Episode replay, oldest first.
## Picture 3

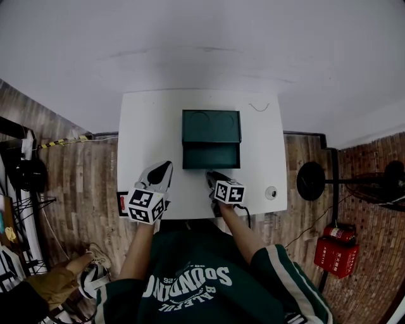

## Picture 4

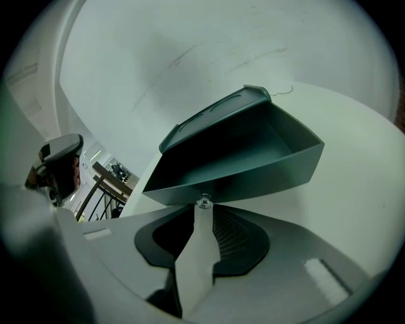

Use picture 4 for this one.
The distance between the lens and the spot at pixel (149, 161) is 27.4 inches.
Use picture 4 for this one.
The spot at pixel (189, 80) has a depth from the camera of 12.5 inches.
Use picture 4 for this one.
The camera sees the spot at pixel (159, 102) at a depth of 15.3 inches.
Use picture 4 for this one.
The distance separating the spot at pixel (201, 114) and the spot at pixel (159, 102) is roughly 11.1 inches.
